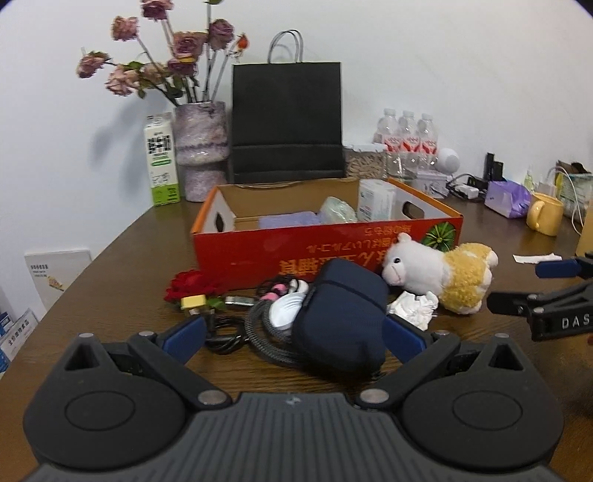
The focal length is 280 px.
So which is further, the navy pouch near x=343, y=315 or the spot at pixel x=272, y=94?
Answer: the spot at pixel x=272, y=94
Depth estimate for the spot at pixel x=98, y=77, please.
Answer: 55.7 centimetres
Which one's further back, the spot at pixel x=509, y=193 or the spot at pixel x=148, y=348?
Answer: the spot at pixel x=509, y=193
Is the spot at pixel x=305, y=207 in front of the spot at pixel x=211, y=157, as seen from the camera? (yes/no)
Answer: yes
